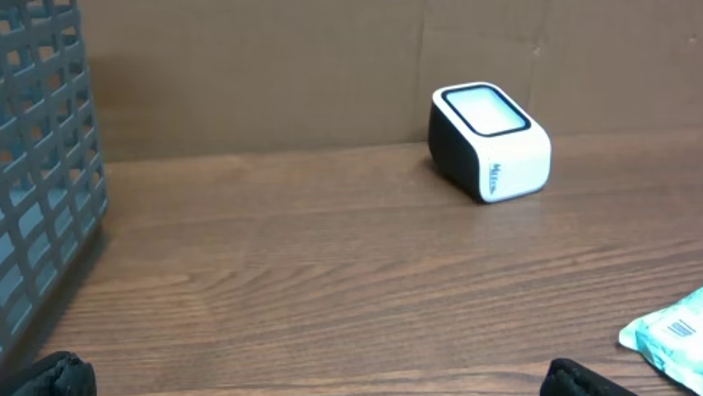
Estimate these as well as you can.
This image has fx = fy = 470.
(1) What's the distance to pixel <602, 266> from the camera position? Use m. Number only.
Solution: 0.400
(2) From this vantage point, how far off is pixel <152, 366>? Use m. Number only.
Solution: 0.299
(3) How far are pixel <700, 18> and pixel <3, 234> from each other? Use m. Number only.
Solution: 0.747
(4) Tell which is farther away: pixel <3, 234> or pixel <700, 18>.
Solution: pixel <700, 18>
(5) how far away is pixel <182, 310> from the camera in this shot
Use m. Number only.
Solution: 0.348
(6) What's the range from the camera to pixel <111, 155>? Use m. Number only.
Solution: 0.604
